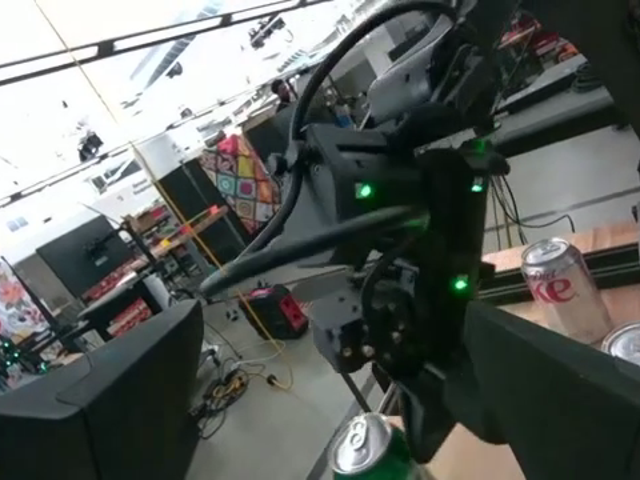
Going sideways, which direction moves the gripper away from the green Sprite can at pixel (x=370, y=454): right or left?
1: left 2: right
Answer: 1
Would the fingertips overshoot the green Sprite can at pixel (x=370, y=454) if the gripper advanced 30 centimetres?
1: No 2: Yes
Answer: 2
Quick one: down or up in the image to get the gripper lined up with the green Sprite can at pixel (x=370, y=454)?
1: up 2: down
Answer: 2
